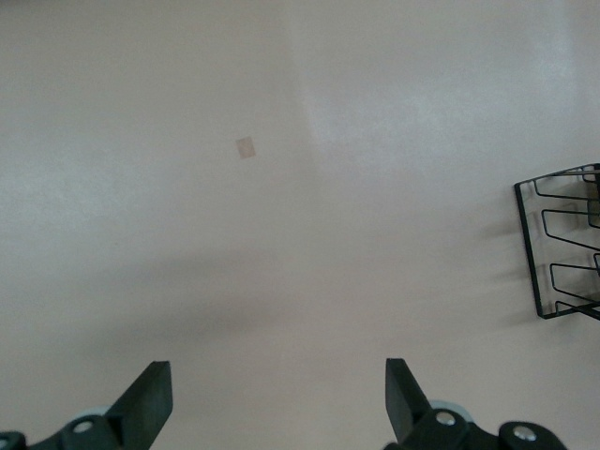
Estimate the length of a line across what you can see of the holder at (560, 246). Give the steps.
True size ≈ 23.3 cm
Opposite edges: (556, 172), (556, 316)
Size in pixels = 316 - 172 = 144 px
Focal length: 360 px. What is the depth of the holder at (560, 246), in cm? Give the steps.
Depth = focal length · true size / size in pixels = 360 · 23.3 / 144 = 58.2 cm
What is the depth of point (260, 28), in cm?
53.1
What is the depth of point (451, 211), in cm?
56.8
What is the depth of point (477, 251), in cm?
57.6
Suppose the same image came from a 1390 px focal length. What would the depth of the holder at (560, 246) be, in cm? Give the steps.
Depth = focal length · true size / size in pixels = 1390 · 23.3 / 144 = 224.9 cm
